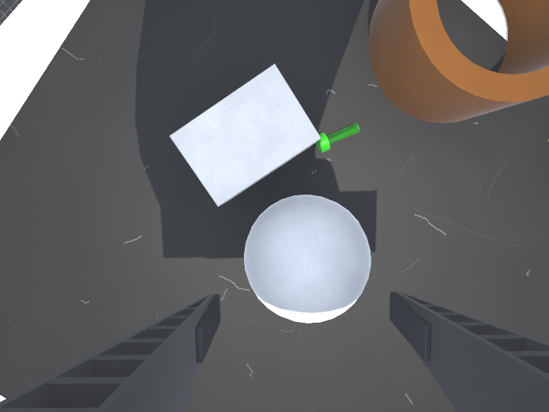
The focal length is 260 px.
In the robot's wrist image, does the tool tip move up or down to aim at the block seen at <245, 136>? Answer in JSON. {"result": "up"}
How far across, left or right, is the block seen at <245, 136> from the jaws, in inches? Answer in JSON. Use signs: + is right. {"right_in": -1.1}
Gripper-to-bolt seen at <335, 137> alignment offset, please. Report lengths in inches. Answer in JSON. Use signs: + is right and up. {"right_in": 1.0, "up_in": 3.2}
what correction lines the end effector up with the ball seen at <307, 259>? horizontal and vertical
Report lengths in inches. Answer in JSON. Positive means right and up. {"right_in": 0.1, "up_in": 0.8}
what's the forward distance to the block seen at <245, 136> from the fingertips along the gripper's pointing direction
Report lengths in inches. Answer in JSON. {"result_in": 1.0}
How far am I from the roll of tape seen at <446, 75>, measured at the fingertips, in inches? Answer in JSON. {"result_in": 4.8}
